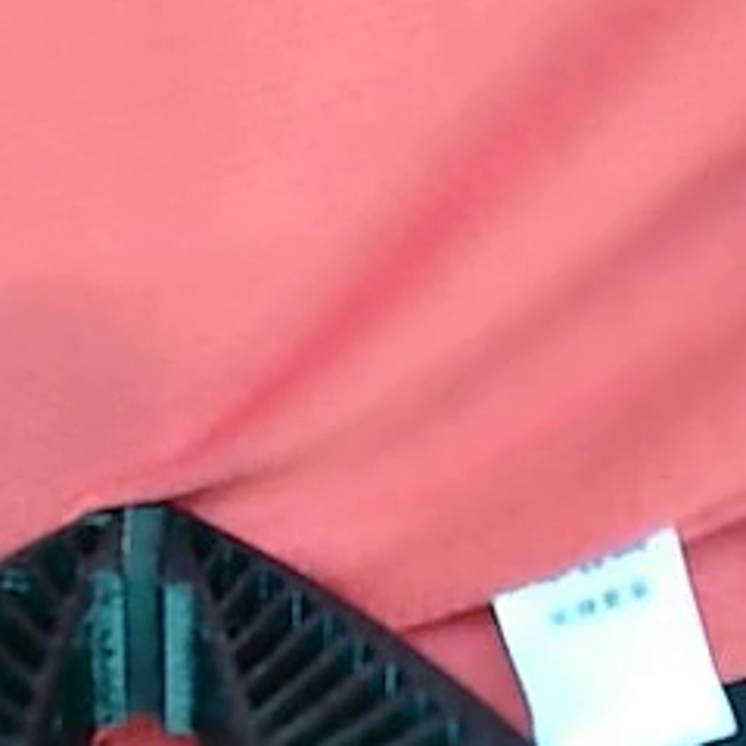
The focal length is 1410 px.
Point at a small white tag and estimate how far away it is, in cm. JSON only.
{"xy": [604, 638], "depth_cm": 13.9}
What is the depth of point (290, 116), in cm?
12.6
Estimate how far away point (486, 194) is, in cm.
13.1
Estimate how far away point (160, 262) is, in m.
0.12
